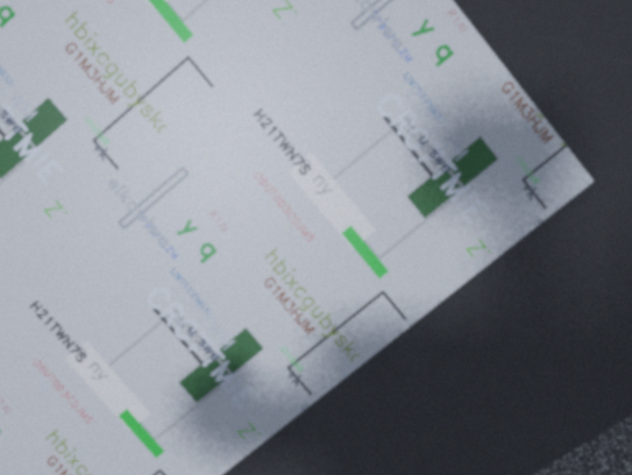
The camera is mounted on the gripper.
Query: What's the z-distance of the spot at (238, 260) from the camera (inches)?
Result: about 11.7 in
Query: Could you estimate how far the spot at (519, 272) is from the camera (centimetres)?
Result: about 29.8 cm
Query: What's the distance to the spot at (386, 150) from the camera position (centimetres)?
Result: about 29.1 cm
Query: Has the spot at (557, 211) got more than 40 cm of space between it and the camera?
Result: no
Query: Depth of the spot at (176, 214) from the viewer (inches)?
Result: about 11.6 in
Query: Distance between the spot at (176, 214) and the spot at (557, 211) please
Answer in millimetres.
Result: about 152 mm
